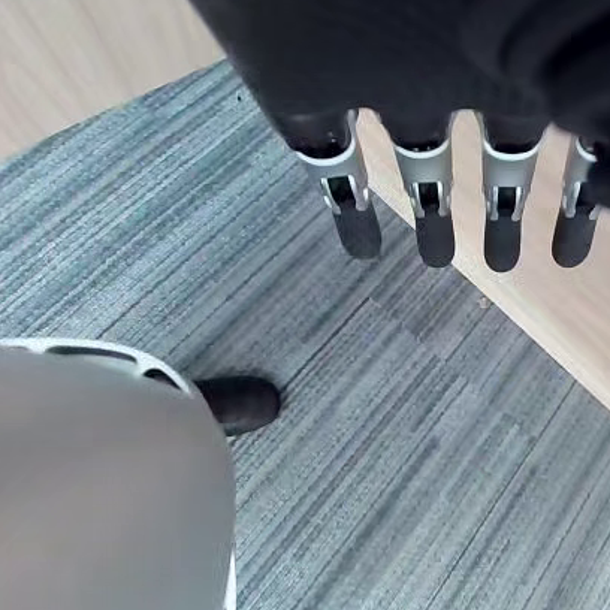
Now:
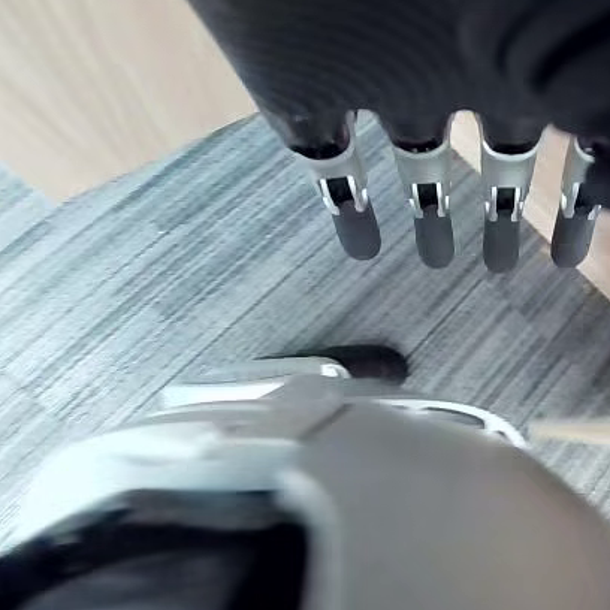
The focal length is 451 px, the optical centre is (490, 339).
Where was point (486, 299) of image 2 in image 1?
[373, 320]
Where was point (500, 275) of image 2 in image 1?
[388, 293]
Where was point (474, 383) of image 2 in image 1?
[361, 411]
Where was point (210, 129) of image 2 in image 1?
[23, 141]
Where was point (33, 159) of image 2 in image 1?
out of view
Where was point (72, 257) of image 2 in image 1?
out of view
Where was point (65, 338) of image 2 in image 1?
out of view
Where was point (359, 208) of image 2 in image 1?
on the gripper
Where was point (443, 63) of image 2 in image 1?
on the gripper
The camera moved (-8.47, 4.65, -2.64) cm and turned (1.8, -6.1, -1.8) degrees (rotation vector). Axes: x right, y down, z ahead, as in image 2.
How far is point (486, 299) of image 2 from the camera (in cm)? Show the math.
Same point in image 1: (373, 320)
Lens distortion: small
With the camera's turn undone = (373, 320) rotated by (-1.8, 6.1, 1.8) degrees = (424, 332)
Disparity in x = 424 - 486 = -62 px
Pixels from centre = 424 - 490 = -66 px
Depth = (focal length * move right - pixels from centre * move ahead) / disparity = (451 * (-8.47) - (-66) * (-2.64)) / (-62) = (-3819.97 - 174.24) / (-62) = -3994.21 / (-62) = 64.4 cm
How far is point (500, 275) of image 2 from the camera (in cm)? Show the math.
Same point in image 1: (388, 293)
Lens distortion: small
With the camera's turn undone = (388, 293) rotated by (-1.8, 6.1, 1.8) degrees = (439, 306)
Disparity in x = 439 - 500 = -61 px
Pixels from centre = 439 - 490 = -51 px
Depth = (focal length * move right - pixels from centre * move ahead) / disparity = (451 * (-8.47) - (-51) * (-2.64)) / (-61) = (-3819.97 - 134.64) / (-61) = -3954.61 / (-61) = 64.8 cm
